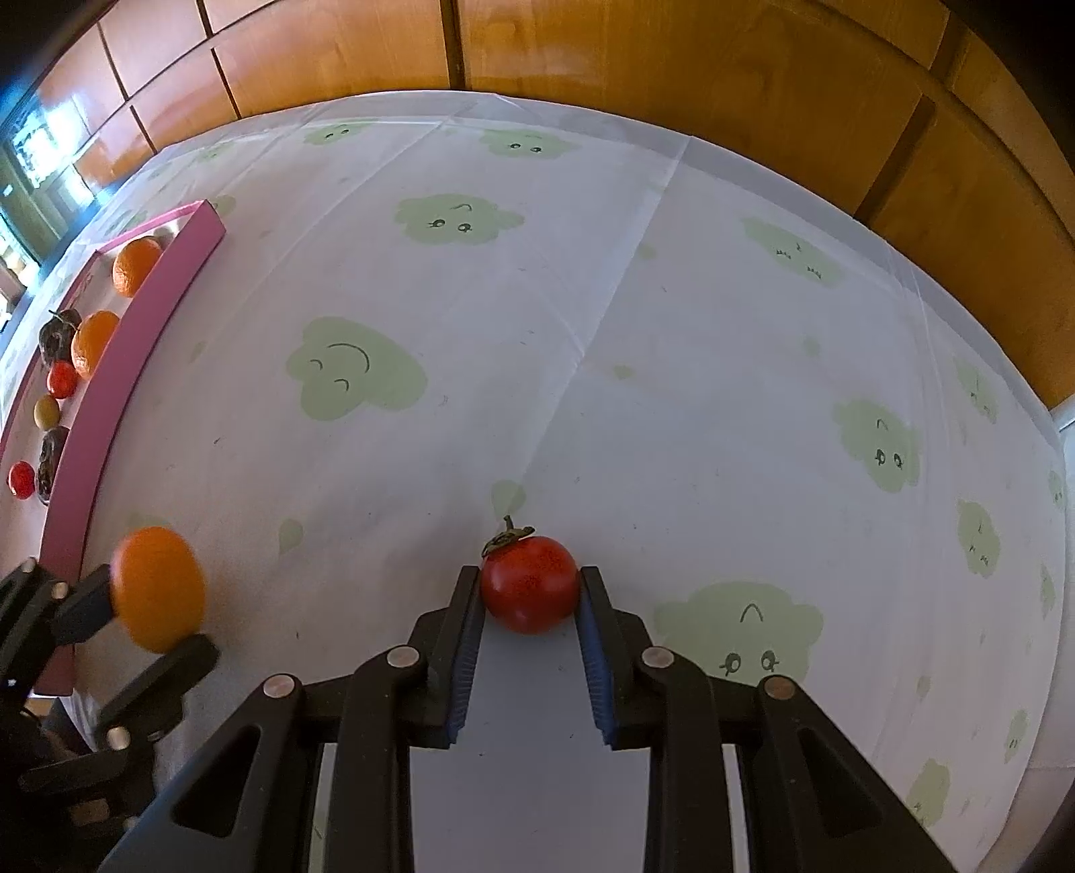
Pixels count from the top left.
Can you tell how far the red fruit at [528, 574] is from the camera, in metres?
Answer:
approx. 0.105 m
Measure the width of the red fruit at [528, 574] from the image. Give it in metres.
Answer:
approx. 0.028 m
